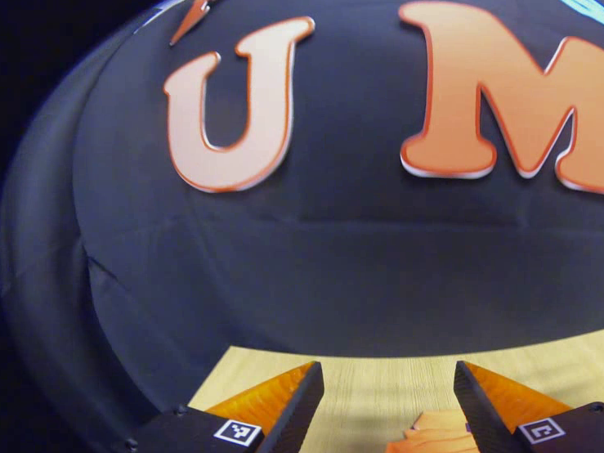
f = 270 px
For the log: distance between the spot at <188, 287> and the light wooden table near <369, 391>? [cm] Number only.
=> 41.4
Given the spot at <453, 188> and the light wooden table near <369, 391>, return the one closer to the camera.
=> spot at <453, 188>
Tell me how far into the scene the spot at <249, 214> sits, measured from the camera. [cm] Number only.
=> 39.5
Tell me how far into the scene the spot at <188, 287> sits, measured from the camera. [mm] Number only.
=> 497
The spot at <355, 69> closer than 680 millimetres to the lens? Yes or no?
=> yes
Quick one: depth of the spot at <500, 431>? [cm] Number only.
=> 4.0
